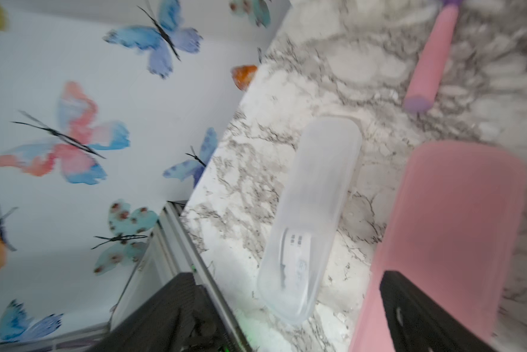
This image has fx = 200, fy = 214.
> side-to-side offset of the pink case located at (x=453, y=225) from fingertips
right by 0.140m
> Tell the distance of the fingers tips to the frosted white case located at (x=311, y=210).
about 0.151m
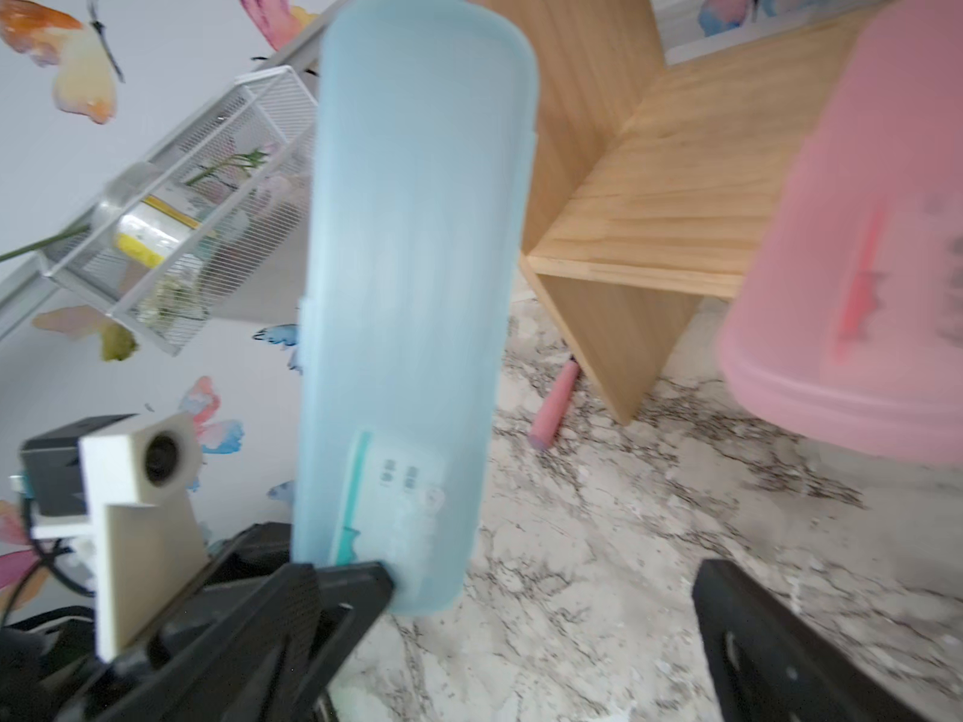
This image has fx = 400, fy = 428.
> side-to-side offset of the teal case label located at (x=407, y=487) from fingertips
left by 0.034m
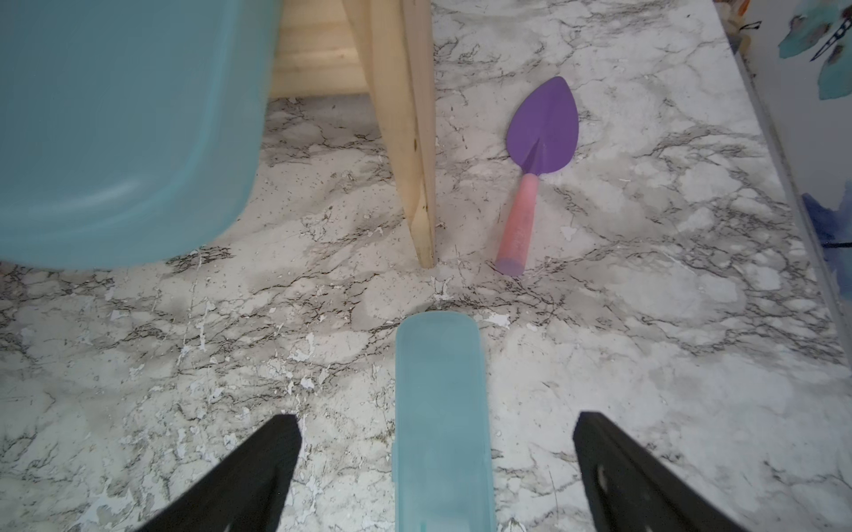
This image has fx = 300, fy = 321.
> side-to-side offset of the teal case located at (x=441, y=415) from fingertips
right by 0.009m
